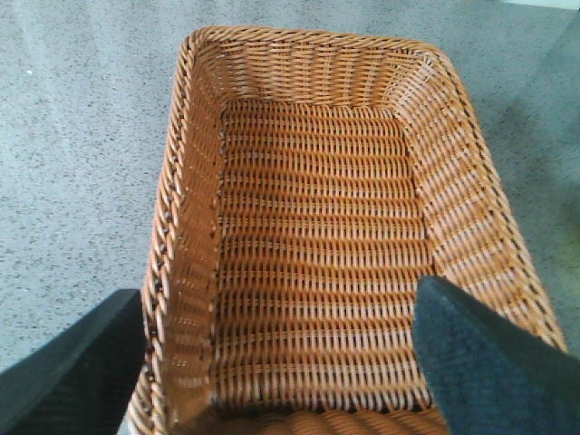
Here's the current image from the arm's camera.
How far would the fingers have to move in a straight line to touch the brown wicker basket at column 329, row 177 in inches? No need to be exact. 11 inches
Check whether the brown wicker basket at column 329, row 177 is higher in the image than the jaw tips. yes
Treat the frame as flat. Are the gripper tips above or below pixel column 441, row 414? above
